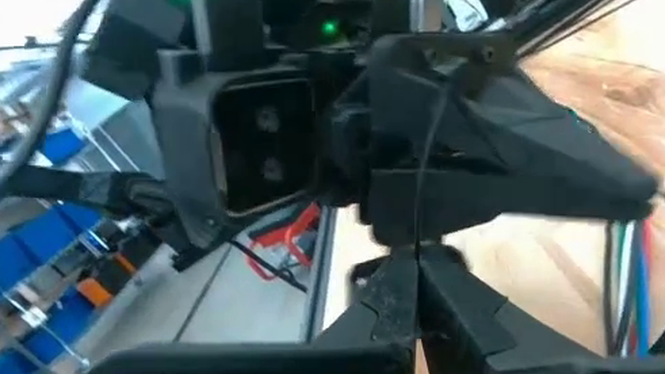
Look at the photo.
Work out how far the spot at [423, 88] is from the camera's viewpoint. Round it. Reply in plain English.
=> Approximately 5 inches.
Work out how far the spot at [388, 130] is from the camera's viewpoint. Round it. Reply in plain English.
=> Approximately 6 inches.
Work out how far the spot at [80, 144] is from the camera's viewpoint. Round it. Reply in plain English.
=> Approximately 150 inches.
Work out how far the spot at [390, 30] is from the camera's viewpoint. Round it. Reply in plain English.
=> Approximately 6 inches.
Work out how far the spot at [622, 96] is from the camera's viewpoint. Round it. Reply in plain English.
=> Approximately 10 inches.
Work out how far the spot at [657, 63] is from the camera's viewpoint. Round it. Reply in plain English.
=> Approximately 11 inches.
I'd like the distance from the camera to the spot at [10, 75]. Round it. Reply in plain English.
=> Estimated at 151 inches.
